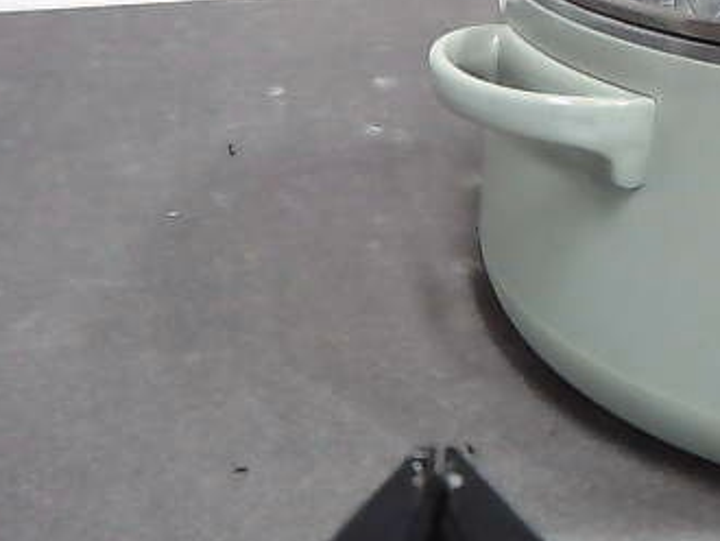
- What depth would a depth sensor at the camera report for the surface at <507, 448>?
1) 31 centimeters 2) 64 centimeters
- 1
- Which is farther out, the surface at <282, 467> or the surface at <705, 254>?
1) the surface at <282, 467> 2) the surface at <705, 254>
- 1
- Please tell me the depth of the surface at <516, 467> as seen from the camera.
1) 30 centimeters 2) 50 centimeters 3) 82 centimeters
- 1
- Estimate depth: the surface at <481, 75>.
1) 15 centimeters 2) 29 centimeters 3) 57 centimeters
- 2
